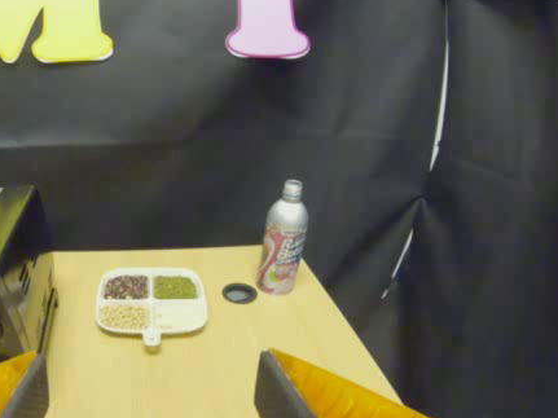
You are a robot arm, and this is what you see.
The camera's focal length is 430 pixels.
Q: Guess how far the spot at x=132, y=348 is from the lens. Round it. Don't use digits.
A: Nineteen inches
Q: From this vantage point, how far off is the spot at x=469, y=247? Round it. Don't use digits.
A: Thirty-two inches
Q: Distance between the spot at x=74, y=198 and the spot at x=149, y=117 please
Round it. Don't use digits.
A: Nine inches
Q: From this vantage point, how far off is the spot at x=487, y=227? Round it. Don't use digits.
A: Thirty inches
Q: Work out how far the spot at x=427, y=102 is from the camera's viewpoint. Round it. Don't use digits.
A: Thirty-three inches
Q: is the camera less than 60 inches away from the spot at x=74, y=198
Answer yes or no.
A: Yes
Q: Guess how far the spot at x=114, y=92 is from the lens. Round it. Don't use digits.
A: Twenty-six inches
Q: I'd like the distance from the camera to the spot at x=149, y=117. Round it. Don't use digits.
A: Twenty-seven inches
